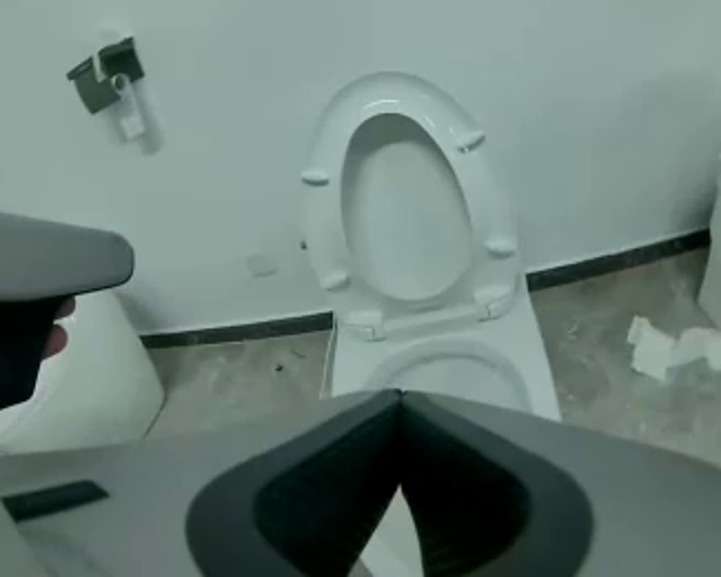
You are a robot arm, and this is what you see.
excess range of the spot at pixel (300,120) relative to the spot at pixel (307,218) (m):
0.211
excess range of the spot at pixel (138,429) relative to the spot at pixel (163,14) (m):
0.524
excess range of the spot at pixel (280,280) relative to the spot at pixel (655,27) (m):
0.676
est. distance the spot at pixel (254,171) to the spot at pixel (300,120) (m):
0.205
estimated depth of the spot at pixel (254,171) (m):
0.876
